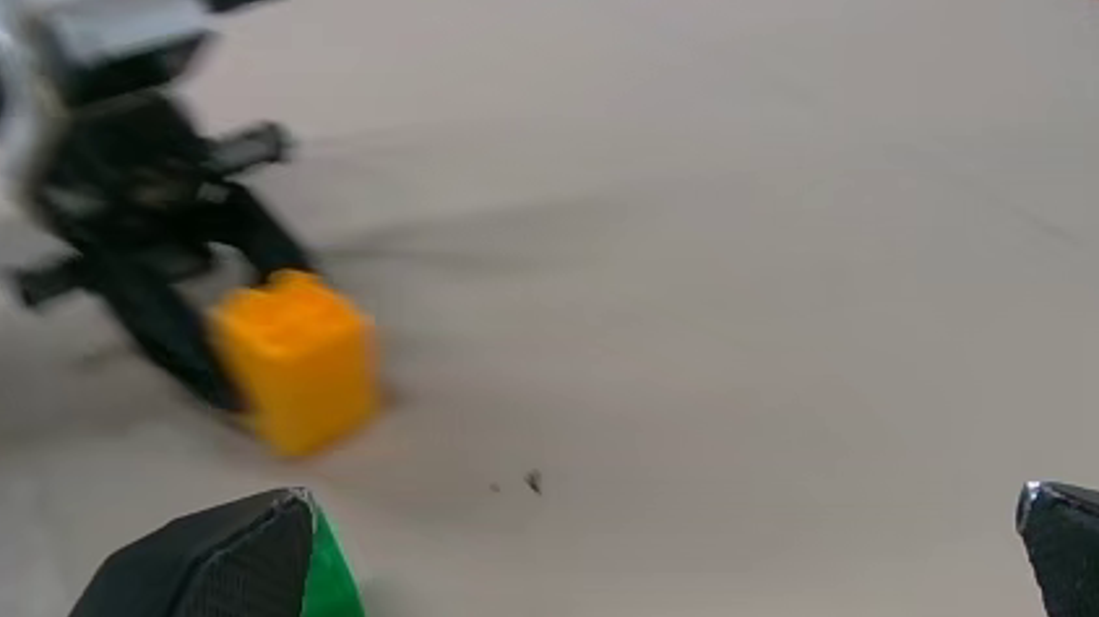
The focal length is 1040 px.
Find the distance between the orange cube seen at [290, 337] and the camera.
I'd estimate 28.2 cm.

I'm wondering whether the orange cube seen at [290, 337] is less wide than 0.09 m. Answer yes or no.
yes

